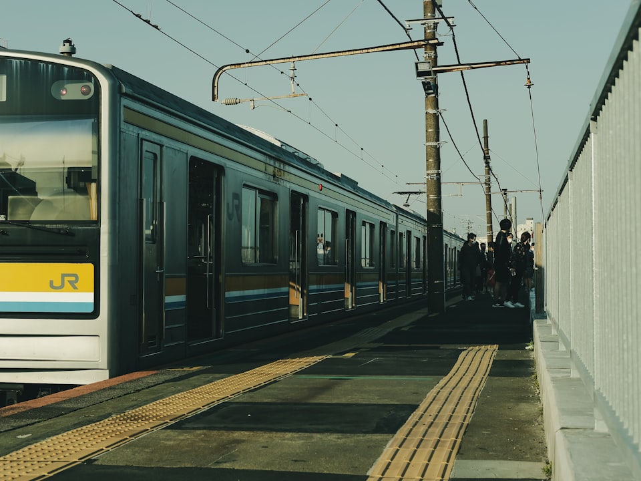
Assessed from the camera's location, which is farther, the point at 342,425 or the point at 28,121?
the point at 28,121

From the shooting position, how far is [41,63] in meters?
7.60

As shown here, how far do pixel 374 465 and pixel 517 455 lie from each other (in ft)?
2.63

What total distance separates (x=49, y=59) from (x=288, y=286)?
605 centimetres

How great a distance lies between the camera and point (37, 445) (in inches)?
196

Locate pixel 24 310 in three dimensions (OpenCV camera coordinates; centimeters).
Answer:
(-251, 59, 733)

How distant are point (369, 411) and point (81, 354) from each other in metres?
2.73

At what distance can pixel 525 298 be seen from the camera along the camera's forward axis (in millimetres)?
21297

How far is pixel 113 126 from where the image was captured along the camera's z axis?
7.41 meters

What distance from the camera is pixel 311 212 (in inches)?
555

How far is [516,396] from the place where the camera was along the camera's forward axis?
668 cm

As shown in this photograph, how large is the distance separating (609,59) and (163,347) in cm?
629

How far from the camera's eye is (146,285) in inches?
317

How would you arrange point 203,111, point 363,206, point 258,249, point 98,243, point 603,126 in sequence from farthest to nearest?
point 363,206
point 258,249
point 203,111
point 98,243
point 603,126

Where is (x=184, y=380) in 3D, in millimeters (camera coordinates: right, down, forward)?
(-1182, 1217, 7524)

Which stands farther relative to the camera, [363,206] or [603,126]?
[363,206]

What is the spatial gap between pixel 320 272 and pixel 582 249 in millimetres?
10298

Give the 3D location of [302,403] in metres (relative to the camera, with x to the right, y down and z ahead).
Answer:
(-0.13, 1.20, 6.36)

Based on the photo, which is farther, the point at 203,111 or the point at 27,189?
the point at 203,111

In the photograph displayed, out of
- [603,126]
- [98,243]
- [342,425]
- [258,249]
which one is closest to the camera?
[603,126]

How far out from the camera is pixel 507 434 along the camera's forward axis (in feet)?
17.1

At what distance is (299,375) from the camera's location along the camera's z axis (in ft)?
25.9

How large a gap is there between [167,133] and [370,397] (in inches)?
137
